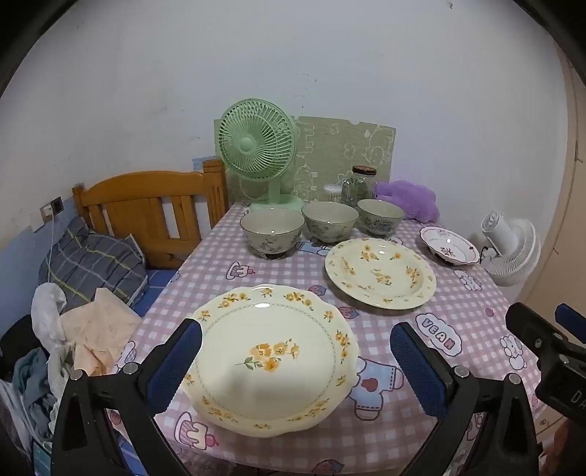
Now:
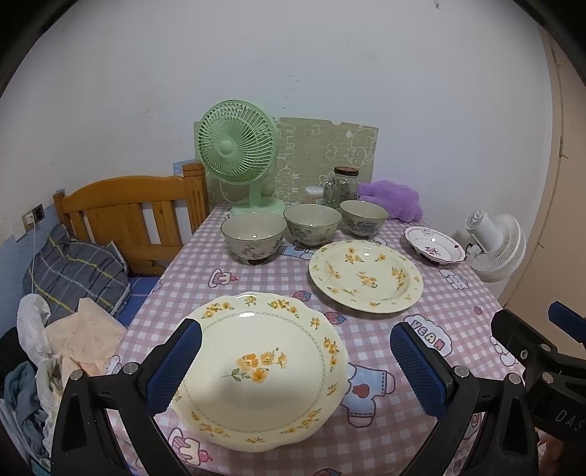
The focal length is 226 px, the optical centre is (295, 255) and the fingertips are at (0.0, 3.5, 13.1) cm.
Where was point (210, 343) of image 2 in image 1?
[225, 332]
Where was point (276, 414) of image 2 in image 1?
[285, 403]
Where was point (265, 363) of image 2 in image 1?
[278, 353]
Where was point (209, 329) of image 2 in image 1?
[224, 319]
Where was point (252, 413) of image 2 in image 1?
[261, 400]
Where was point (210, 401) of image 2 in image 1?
[221, 387]
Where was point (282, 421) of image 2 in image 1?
[289, 410]
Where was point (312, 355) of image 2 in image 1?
[324, 347]
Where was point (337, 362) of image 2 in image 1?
[348, 354]
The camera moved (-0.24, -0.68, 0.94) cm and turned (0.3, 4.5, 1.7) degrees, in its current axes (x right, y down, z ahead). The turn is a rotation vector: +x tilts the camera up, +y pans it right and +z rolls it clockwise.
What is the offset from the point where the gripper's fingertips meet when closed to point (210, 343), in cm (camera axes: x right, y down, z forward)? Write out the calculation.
In image 1: (225, 332)
Lens distortion: too large to triangulate
Depth by eye ≈ 25.8 cm
Right of the camera ≈ -10.8 cm
Down from the camera ≈ 11.2 cm
Offset = (right, down, depth) − fingertips = (-10.8, 11.2, 25.8) − (0.0, 3.5, 13.1) = (-10.8, 7.7, 12.7) cm
Between the fingers? no
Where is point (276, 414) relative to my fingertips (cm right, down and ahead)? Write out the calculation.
In image 1: (285, 403)
Lens distortion: too large to triangulate
Depth by eye ≈ 18.9 cm
Right of the camera ≈ -2.0 cm
Down from the camera ≈ 16.3 cm
Offset = (right, down, depth) − fingertips = (-2.0, 16.3, 18.9) − (0.0, 3.5, 13.1) = (-2.0, 12.8, 5.8) cm
Between the fingers? no
